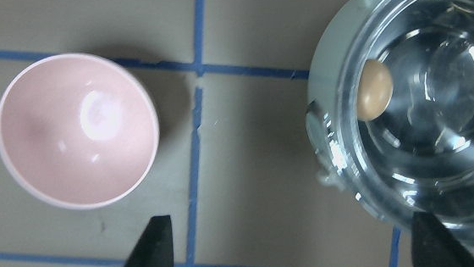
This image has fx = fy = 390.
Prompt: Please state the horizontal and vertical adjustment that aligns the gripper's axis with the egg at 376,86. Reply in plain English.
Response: Go 98 millimeters to the right and 33 millimeters up.

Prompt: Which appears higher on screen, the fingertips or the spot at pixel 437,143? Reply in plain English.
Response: In the photo, the spot at pixel 437,143 appears higher than the fingertips.

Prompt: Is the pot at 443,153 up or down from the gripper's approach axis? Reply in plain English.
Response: For pointing at the pot at 443,153, the required vertical shift in the gripper's frame is down.

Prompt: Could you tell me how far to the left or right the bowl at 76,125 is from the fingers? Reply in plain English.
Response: 213 millimeters to the left, more or less.

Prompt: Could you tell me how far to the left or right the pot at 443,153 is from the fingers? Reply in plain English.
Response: 186 millimeters to the right, more or less.

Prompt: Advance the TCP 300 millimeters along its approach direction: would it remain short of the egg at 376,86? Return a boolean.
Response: False

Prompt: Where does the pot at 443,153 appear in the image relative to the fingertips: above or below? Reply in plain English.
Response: In the image, the pot at 443,153 is above the fingertips.

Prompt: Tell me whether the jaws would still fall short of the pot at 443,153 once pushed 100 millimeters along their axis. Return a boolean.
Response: True

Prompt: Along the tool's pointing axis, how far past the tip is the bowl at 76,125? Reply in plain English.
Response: 269 millimeters forward.

